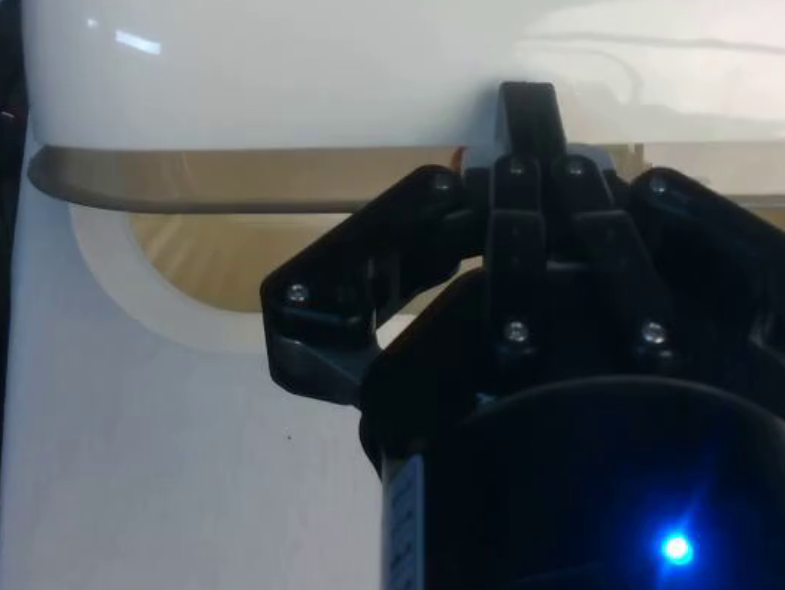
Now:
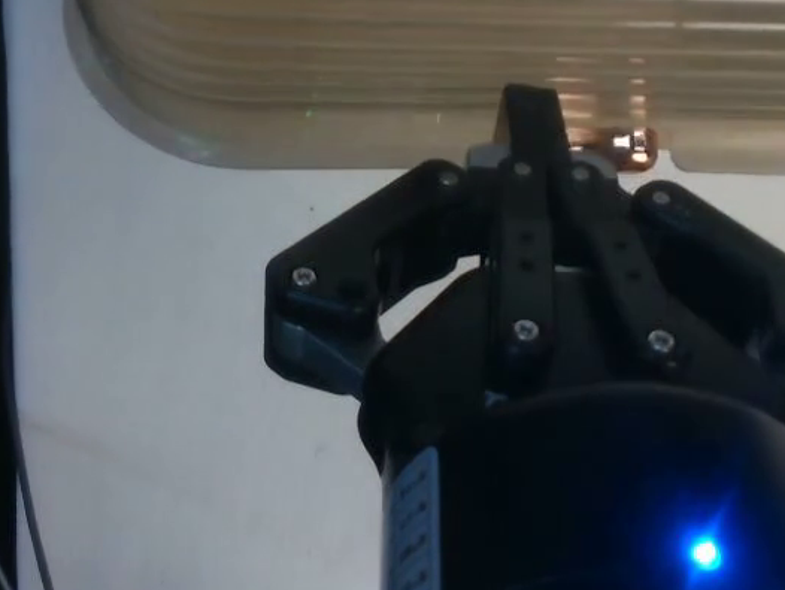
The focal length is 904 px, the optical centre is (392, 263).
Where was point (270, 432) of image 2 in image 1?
out of view
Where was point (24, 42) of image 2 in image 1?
[28, 290]
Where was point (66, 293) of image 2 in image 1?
[47, 534]
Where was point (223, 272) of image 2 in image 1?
[202, 506]
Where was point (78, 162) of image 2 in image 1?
[68, 399]
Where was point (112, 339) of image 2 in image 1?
[89, 583]
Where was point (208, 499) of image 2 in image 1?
out of view
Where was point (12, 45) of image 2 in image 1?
[17, 293]
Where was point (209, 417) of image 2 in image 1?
out of view
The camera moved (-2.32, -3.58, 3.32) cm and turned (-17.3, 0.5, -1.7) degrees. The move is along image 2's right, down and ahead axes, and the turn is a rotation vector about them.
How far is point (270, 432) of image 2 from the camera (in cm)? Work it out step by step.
Match in image 1: out of view, so can't triangulate
Depth ≈ 67.7 cm
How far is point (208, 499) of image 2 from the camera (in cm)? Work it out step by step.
Match in image 1: out of view, so can't triangulate
Depth ≈ 72.1 cm
